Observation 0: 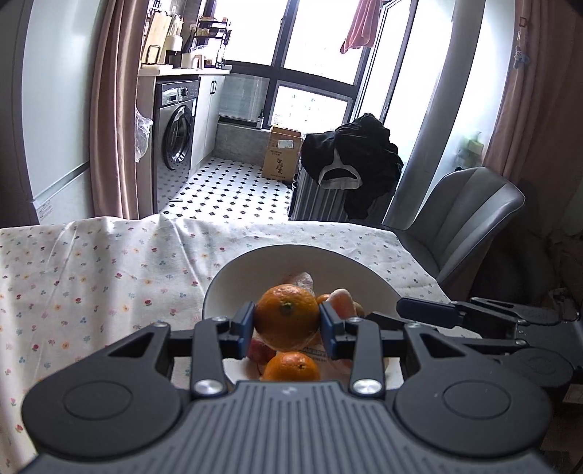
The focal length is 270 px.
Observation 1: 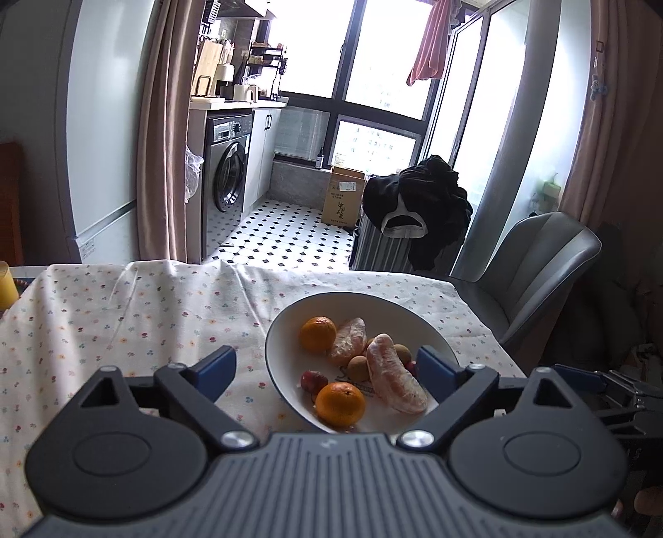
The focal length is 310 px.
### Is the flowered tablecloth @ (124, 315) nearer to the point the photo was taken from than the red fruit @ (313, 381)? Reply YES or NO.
NO

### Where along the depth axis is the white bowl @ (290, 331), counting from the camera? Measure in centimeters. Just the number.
31.8

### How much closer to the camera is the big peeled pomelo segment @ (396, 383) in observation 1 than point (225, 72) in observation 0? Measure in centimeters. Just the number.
175.4

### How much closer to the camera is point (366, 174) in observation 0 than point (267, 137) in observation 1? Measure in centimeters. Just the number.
117.8

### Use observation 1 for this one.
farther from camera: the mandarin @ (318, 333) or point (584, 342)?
point (584, 342)

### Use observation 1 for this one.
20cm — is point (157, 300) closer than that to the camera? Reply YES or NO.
NO

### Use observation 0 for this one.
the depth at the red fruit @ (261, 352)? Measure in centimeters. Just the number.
20.1

